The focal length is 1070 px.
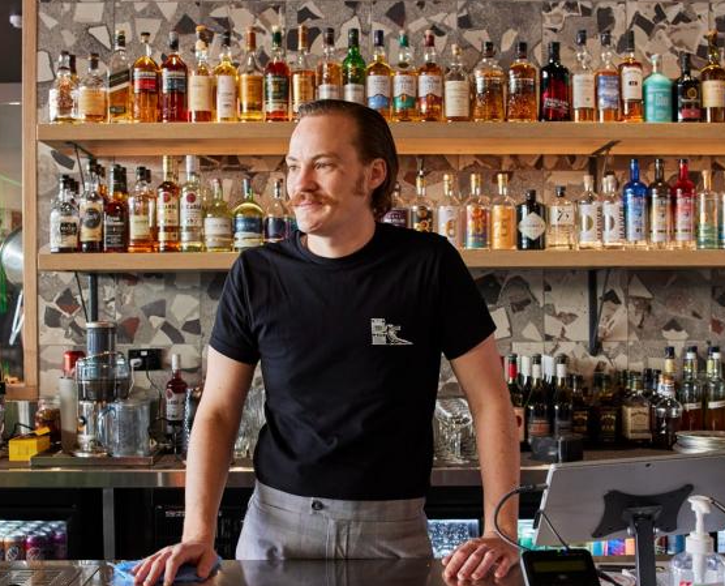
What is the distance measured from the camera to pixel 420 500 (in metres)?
2.33

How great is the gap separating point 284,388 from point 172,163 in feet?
6.16

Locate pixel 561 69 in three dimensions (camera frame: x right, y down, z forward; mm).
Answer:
(713, -799, 3884)

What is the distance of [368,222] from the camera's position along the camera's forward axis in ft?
7.87

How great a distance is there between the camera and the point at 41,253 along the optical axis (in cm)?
372

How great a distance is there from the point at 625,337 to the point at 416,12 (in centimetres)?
147

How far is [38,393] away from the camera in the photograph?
4.01 meters

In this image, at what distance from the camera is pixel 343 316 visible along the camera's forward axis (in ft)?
7.64

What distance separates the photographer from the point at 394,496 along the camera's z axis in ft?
7.51

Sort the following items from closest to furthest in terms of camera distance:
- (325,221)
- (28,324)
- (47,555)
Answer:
1. (325,221)
2. (47,555)
3. (28,324)

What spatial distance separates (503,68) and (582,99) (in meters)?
0.36

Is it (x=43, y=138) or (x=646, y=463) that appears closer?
(x=646, y=463)

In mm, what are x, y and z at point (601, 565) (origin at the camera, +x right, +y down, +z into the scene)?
(425, 485, 1892)

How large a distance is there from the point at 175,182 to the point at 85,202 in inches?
13.9

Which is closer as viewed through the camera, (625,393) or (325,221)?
(325,221)

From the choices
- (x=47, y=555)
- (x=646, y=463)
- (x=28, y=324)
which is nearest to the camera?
(x=646, y=463)

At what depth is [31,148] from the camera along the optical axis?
4002 millimetres

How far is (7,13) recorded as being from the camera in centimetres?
627

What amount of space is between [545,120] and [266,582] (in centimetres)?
245

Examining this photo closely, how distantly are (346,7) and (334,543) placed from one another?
8.00 feet

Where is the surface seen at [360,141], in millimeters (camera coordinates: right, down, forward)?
(-4, -315, 2246)

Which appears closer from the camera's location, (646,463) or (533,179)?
(646,463)

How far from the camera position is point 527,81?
392 cm
